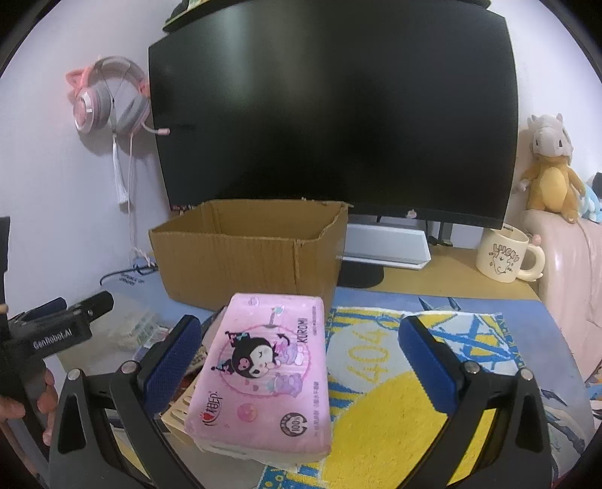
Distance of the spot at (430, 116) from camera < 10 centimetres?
no

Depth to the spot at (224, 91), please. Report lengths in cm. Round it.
I'd say 28 centimetres.

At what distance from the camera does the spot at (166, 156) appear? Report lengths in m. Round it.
0.36 metres, roughly.

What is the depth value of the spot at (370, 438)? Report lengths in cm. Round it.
13 centimetres.

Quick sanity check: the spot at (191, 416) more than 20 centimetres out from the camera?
no

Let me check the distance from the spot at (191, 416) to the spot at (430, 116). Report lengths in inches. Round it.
Straight line: 14 inches.

